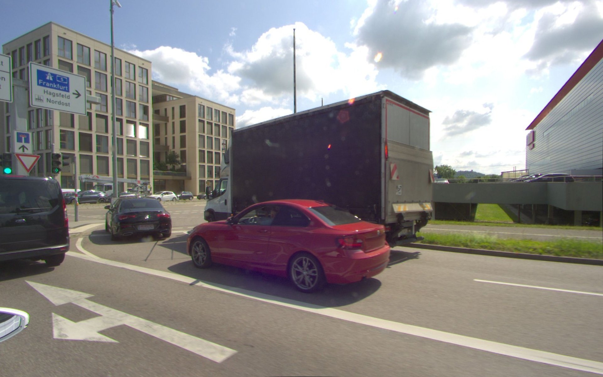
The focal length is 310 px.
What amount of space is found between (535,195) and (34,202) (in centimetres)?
2351

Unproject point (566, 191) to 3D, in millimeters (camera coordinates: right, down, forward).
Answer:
(12721, -116, 14823)

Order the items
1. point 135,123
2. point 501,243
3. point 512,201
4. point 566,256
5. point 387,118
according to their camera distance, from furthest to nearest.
point 135,123
point 512,201
point 501,243
point 566,256
point 387,118

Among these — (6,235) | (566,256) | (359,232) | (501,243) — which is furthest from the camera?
(501,243)

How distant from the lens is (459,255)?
7.96 meters

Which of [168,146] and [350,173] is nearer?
[350,173]

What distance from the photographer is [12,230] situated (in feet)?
16.8

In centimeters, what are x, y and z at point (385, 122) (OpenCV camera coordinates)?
(183, -152, 678)

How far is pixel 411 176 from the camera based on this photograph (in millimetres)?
7428

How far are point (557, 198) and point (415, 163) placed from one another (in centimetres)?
1421

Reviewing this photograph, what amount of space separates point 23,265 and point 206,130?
7413 cm

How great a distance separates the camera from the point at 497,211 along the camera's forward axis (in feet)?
125

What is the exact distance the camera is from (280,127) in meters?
9.30

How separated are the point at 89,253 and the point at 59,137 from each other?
52829mm

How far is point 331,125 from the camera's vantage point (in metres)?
7.93

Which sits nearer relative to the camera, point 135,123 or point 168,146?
point 135,123

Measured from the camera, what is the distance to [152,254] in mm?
7891

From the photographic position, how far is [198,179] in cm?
7415

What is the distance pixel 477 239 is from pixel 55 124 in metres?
60.0

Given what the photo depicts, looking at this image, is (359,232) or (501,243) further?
(501,243)

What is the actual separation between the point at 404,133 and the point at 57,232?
7.55 meters

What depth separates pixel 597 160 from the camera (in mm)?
64488

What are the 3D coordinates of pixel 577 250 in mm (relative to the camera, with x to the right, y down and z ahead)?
(6643, 1311, 7447)
